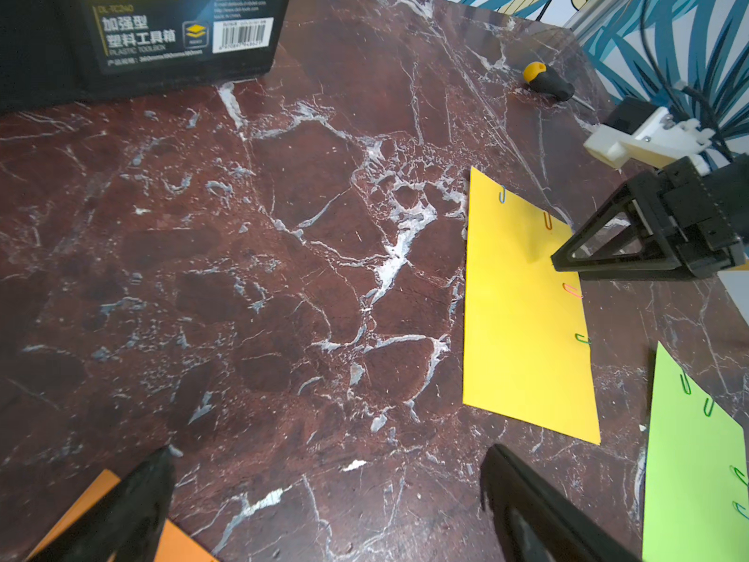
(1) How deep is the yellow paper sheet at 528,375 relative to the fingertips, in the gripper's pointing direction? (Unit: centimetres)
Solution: Close to 13.8cm.
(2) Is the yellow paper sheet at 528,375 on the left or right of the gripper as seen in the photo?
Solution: Right for the yellow paper sheet at 528,375.
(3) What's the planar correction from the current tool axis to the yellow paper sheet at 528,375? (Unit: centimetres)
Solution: Go 16.6cm right and 9.7cm down.
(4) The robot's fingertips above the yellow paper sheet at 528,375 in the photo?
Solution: No.
